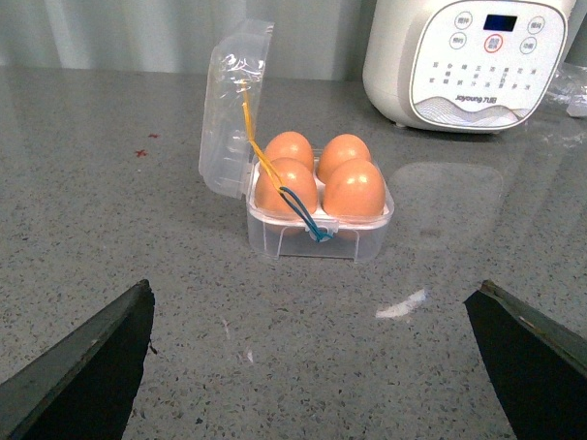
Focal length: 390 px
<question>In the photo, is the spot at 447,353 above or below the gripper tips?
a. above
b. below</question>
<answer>b</answer>
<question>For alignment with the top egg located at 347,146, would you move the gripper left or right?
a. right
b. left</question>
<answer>a</answer>
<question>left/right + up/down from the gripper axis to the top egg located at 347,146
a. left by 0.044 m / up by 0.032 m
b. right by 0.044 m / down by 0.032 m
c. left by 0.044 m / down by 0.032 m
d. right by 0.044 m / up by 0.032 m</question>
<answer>b</answer>
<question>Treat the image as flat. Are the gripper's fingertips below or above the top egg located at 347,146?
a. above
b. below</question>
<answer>b</answer>
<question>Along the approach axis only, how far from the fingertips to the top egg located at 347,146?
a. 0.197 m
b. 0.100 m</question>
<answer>a</answer>
